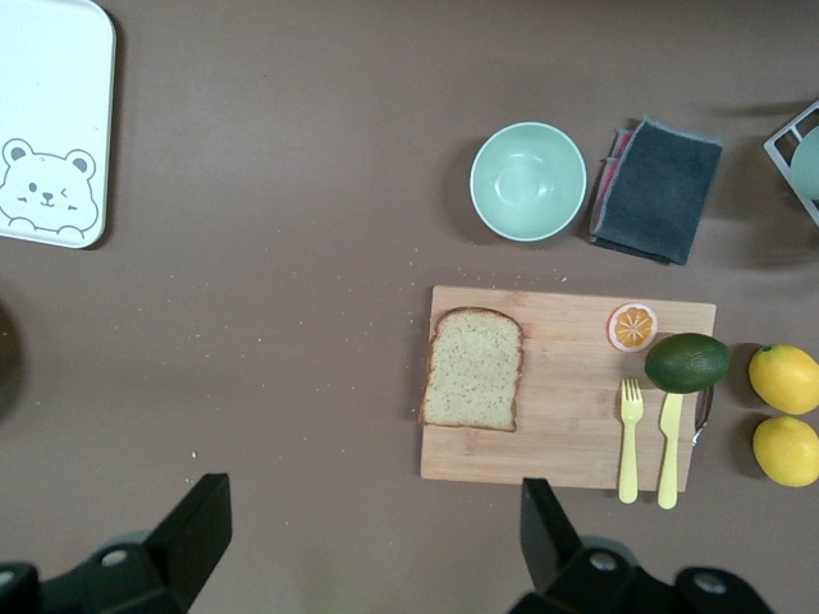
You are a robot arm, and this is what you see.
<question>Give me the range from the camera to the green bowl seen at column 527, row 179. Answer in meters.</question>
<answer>0.542 m</answer>
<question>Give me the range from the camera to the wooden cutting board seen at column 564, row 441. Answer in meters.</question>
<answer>0.595 m</answer>
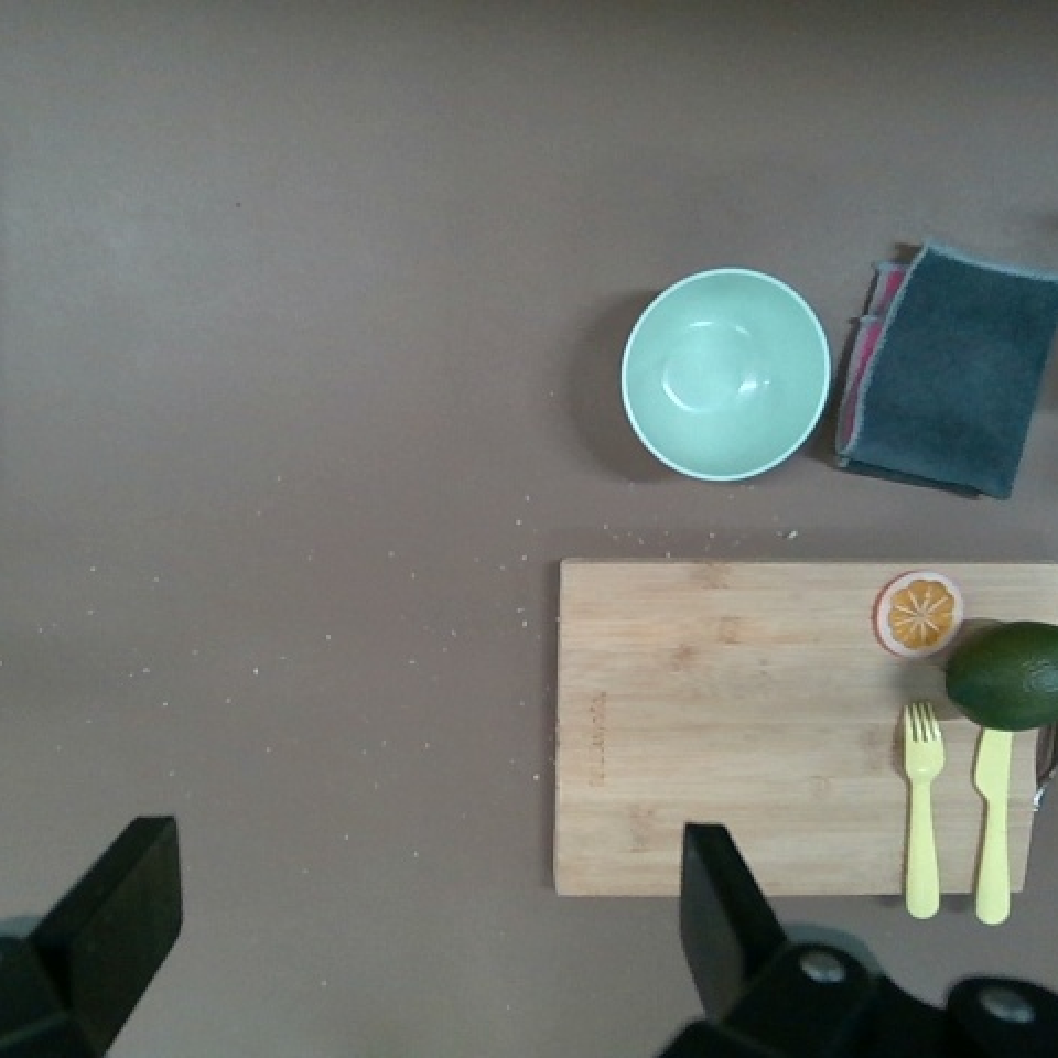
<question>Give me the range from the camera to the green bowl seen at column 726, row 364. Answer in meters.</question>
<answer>0.518 m</answer>
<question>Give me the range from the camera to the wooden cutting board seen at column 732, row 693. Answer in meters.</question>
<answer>0.559 m</answer>
